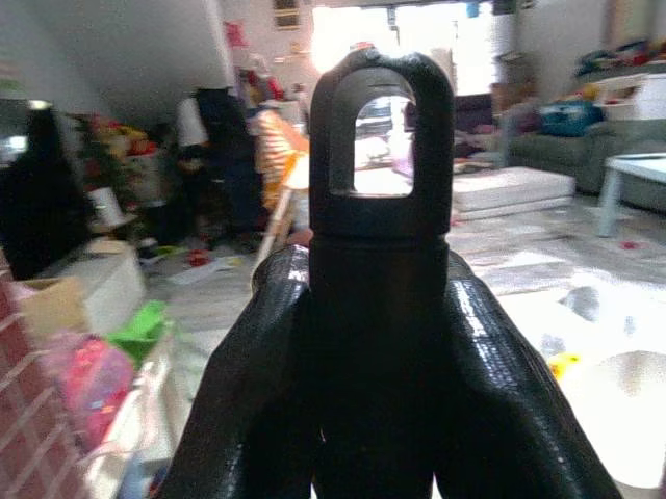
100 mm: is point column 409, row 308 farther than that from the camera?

no

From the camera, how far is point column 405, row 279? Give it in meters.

around 0.064 m

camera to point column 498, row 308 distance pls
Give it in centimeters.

around 7.1 cm

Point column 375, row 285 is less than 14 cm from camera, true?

yes

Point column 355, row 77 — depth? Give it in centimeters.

around 6.6 cm

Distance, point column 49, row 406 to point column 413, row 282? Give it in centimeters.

around 56.2 cm

